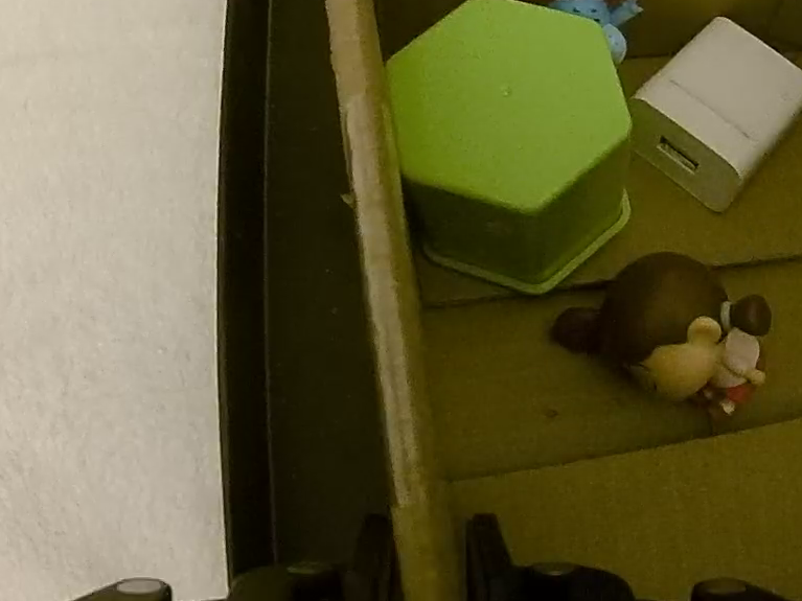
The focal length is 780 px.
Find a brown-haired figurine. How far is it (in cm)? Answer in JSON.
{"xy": [661, 322], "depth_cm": 16.2}
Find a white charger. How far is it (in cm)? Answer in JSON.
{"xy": [718, 105], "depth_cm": 18.5}
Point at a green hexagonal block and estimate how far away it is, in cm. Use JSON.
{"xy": [509, 114], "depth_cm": 14.7}
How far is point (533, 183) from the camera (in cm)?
14.3
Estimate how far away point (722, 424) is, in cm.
18.4
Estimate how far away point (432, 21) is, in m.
0.183
